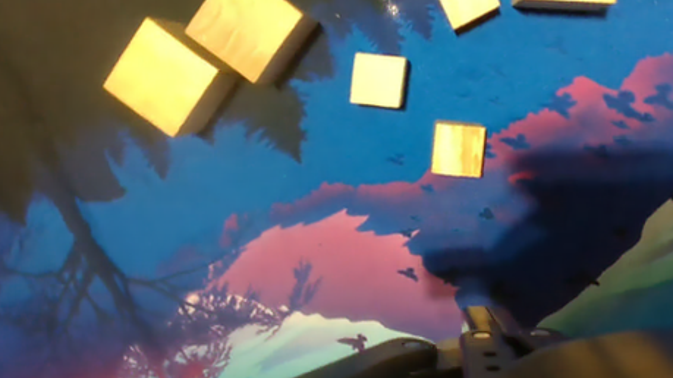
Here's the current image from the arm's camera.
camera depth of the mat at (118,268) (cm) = 46.3
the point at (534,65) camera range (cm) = 39.7
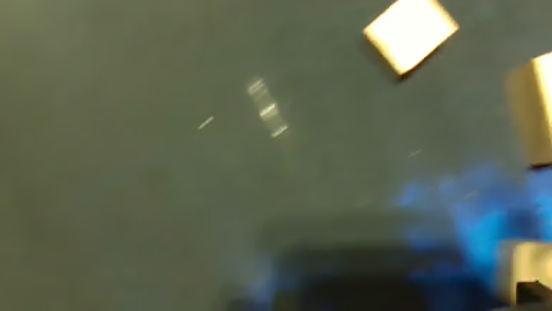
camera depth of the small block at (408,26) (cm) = 32.0
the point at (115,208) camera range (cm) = 34.8
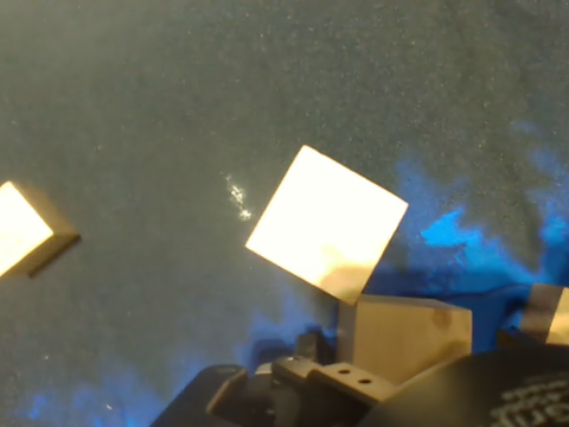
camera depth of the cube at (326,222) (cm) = 21.7
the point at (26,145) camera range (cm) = 26.6
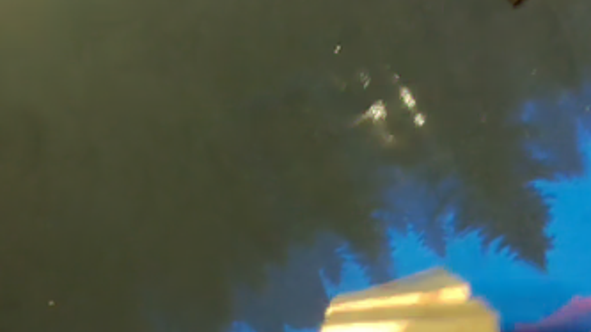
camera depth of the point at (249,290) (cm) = 47.3
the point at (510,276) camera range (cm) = 45.5
